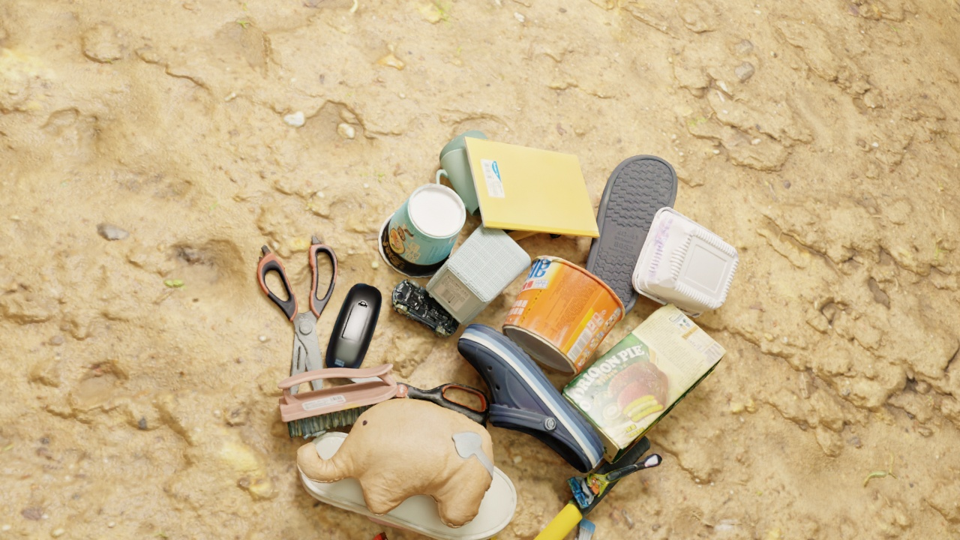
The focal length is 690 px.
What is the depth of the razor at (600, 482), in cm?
92.3
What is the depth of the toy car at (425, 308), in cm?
95.3
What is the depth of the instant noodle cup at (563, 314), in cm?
95.4
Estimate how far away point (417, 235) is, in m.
0.890
